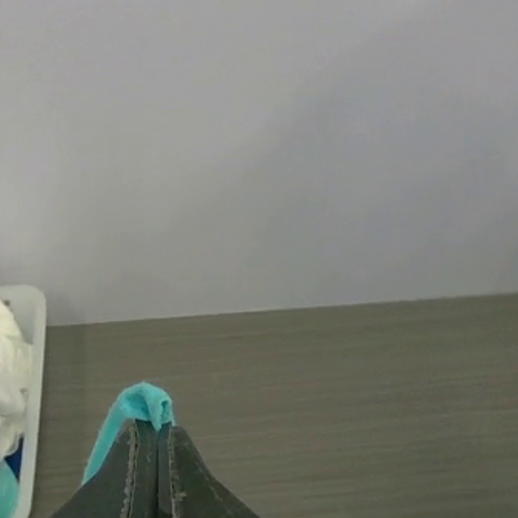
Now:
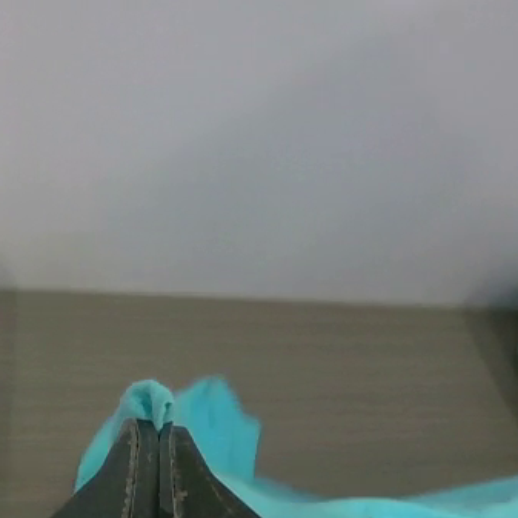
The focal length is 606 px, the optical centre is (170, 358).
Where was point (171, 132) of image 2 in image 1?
[200, 163]
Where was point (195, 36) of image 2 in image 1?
[206, 73]
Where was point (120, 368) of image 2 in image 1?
[182, 388]
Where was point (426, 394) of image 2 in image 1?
[499, 385]
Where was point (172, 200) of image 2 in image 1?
[213, 225]
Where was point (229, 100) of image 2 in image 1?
[250, 125]
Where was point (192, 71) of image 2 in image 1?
[210, 105]
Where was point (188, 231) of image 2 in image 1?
[233, 251]
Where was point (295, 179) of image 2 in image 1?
[329, 188]
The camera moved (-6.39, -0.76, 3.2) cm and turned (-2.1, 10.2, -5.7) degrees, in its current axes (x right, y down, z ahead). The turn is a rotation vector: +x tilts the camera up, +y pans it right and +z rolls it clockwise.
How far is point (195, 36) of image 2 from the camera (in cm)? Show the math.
Match in image 1: (206, 73)
Lens distortion: small
Corrected for the turn = (206, 73) rotated by (2.1, -10.2, 5.7) degrees = (128, 45)
Disparity in x = 128 − 195 = -67 px
Pixels from centre = 128 − 170 = -42 px
Depth = (focal length × move right − pixels from centre × move ahead) / disparity = (606 × (-6.39) − (-42) × 3.2) / (-67) = (-3872.34 − (-134.4)) / (-67) = -3737.94 / (-67) = 55.8 cm
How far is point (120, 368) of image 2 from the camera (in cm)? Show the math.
Match in image 1: (182, 388)
Lens distortion: small
Corrected for the turn = (182, 388) rotated by (2.1, -10.2, 5.7) degrees = (72, 362)
Disparity in x = 72 − 120 = -48 px
Pixels from centre = 72 − 170 = -98 px
Depth = (focal length × move right − pixels from centre × move ahead) / disparity = (606 × (-6.39) − (-98) × 3.2) / (-48) = (-3872.34 − (-313.6)) / (-48) = -3558.74 / (-48) = 74.1 cm
